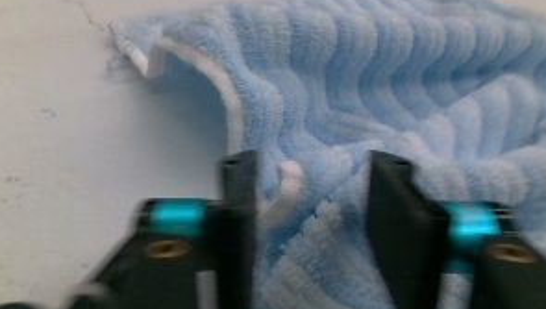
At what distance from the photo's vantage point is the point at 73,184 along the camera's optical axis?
141 millimetres

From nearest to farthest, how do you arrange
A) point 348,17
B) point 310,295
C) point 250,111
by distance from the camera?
point 310,295 < point 250,111 < point 348,17

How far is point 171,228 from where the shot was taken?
0.074 metres

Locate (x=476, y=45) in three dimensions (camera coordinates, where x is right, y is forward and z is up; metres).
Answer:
(0.096, 0.190, 0.051)

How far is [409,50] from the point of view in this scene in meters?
0.182

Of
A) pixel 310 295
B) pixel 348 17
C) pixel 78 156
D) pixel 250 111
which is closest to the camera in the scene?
pixel 310 295

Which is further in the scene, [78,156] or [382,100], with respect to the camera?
[382,100]

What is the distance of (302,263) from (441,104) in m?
0.129

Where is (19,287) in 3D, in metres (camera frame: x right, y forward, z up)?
(-0.073, 0.114, -0.039)

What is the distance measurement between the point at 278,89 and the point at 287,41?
0.021 metres

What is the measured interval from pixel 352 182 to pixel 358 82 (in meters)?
0.081

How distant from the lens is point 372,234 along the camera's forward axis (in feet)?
0.314

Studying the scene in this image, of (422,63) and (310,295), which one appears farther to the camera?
(422,63)

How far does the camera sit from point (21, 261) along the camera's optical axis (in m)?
0.120

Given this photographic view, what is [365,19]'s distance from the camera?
0.174 m

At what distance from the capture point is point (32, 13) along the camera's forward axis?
0.207 meters

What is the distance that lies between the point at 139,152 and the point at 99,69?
5.7cm

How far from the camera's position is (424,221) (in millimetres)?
73

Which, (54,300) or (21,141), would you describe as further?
(21,141)

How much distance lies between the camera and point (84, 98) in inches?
6.71

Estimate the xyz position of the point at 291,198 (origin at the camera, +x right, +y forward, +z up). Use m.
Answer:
(0.005, 0.104, -0.012)

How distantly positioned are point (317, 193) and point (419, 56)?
109 millimetres

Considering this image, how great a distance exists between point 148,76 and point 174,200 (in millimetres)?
117
